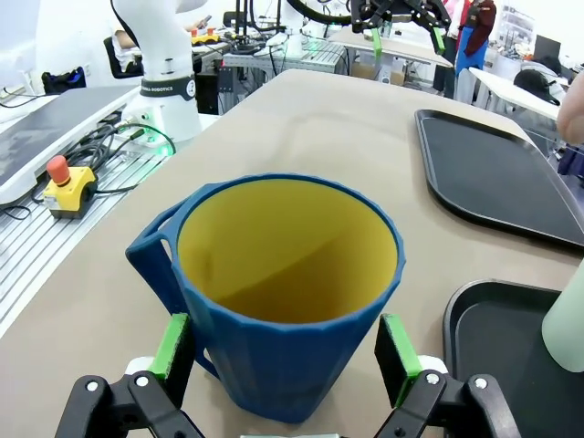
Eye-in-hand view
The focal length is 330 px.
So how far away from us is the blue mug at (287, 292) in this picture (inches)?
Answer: around 6.8 in
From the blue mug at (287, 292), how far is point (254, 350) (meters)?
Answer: around 0.082 m
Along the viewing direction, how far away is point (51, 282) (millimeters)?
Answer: around 219 mm
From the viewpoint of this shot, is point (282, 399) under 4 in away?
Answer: no
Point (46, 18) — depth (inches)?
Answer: around 73.8 in
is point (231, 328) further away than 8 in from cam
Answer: no
